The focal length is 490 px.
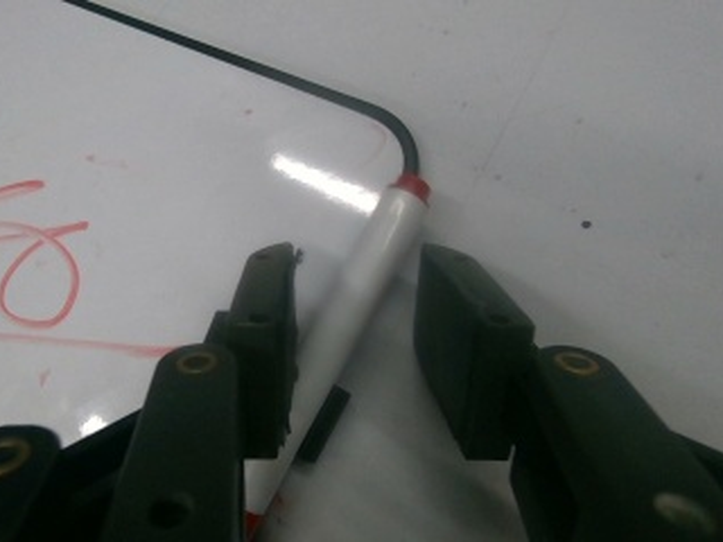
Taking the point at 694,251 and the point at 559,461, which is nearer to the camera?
the point at 559,461

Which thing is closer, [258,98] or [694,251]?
[694,251]

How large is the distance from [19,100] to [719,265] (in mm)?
197

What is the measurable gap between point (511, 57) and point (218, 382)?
11.5 centimetres

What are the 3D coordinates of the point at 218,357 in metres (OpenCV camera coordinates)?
(-0.020, 0.012, 0.067)

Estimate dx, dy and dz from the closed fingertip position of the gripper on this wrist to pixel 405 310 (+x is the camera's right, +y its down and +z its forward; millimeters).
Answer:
(11, 3, 0)

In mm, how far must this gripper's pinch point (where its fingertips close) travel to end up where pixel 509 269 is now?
35

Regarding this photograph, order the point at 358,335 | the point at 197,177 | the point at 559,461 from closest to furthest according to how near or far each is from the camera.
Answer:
the point at 559,461, the point at 358,335, the point at 197,177

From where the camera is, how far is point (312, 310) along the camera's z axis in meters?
0.113

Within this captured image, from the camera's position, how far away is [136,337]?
0.382ft

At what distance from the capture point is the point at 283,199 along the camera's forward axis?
12.4 cm

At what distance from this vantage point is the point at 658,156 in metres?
0.118

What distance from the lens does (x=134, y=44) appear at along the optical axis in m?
0.151

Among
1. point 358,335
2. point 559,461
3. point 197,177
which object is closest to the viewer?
point 559,461

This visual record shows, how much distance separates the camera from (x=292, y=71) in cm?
14.0

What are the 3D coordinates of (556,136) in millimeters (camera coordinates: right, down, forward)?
(47, -32, 123)

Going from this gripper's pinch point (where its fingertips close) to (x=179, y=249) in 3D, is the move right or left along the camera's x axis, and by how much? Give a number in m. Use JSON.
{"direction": "left", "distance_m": 0.046}

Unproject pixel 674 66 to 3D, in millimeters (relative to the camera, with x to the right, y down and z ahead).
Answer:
(75, -49, 125)

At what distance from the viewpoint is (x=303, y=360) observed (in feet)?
0.342

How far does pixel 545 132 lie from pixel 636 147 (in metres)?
0.020

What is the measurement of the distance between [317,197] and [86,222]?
6.5cm

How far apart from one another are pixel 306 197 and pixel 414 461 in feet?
0.218

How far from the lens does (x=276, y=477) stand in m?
0.102

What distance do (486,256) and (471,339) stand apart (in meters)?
0.045

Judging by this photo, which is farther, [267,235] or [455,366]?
[267,235]

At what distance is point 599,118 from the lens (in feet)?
0.403

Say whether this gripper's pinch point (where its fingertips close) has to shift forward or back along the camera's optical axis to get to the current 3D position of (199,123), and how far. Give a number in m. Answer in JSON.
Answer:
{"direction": "forward", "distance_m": 0.023}
